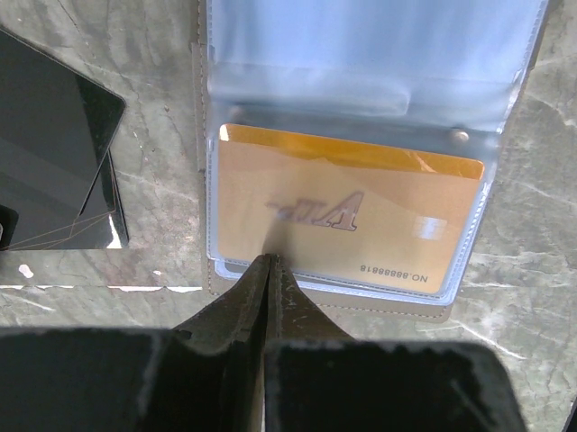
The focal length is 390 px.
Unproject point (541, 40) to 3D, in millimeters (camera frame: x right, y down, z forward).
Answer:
(78, -54, 120)

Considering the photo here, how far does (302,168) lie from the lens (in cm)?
12.9

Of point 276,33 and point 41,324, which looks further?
point 41,324

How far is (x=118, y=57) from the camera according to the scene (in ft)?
0.425

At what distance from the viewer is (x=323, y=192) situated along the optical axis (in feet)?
0.434

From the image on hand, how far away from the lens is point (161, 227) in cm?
15.8

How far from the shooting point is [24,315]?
0.185 metres

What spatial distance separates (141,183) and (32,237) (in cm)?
5.4

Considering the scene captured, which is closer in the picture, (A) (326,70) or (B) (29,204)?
(A) (326,70)

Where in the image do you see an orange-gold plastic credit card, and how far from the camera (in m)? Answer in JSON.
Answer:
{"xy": [348, 211], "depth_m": 0.135}

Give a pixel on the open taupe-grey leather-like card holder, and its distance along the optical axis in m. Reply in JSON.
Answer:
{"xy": [376, 81], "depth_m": 0.120}

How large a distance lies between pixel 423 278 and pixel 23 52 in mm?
160

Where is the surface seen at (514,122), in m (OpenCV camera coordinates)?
(0.076, -0.032, 0.131)

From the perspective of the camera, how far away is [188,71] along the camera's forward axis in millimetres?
130

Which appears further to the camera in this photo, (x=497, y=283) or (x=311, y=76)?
(x=497, y=283)

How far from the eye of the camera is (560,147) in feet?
0.439

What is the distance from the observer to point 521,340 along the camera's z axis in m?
0.173

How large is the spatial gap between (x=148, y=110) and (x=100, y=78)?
0.061 feet

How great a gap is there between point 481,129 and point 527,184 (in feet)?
0.111
